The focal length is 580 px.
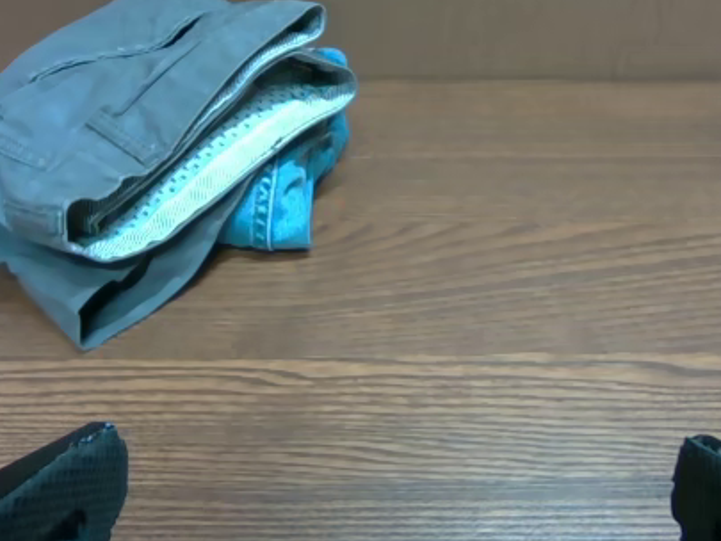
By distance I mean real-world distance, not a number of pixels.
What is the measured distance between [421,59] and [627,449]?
17.60 inches

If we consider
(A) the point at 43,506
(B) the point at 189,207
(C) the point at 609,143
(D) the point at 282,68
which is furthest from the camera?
(C) the point at 609,143

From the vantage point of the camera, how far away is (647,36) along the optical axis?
0.561 m

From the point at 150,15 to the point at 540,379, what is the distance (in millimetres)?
390

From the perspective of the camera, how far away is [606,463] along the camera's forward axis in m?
0.262

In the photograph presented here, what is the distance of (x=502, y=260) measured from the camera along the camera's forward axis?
374 mm

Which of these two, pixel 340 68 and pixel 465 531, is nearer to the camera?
pixel 465 531

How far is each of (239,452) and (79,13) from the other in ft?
1.630

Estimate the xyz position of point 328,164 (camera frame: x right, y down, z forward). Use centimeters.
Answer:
(-2.4, -8.2, 45.0)

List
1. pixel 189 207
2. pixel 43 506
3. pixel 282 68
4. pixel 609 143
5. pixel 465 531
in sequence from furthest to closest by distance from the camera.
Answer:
pixel 609 143 → pixel 282 68 → pixel 189 207 → pixel 465 531 → pixel 43 506

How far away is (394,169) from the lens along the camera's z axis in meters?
0.465

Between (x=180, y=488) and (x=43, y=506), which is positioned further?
(x=180, y=488)

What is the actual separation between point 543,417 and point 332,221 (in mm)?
202

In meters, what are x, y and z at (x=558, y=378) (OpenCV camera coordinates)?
(0.105, 0.057, 0.300)

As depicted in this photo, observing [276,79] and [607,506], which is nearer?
[607,506]

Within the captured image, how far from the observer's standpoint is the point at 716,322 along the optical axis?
0.323 m

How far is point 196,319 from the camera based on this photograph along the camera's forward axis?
0.345 metres

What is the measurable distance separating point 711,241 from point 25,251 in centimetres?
42.7

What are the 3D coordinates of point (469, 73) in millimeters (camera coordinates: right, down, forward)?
(115, -208, 596)

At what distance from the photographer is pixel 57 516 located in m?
0.082

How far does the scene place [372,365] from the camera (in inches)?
12.32

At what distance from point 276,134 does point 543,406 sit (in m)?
0.225

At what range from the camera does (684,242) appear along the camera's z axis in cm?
37.9
